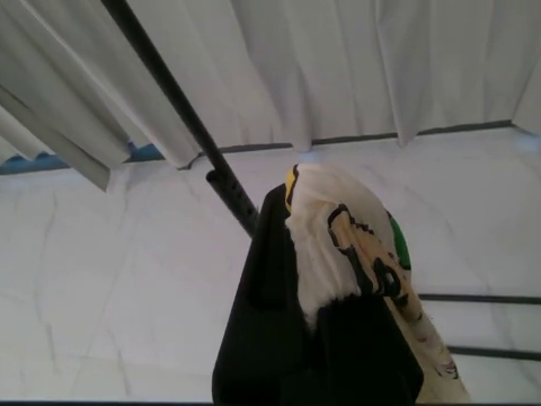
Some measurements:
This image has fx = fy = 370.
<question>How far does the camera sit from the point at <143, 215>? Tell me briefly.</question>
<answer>Roughly 1.6 m.</answer>
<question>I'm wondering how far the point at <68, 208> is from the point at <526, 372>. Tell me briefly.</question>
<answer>About 1.9 m.</answer>
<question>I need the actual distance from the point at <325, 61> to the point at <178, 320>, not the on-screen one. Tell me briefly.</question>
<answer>Best guess: 1.0 m.</answer>
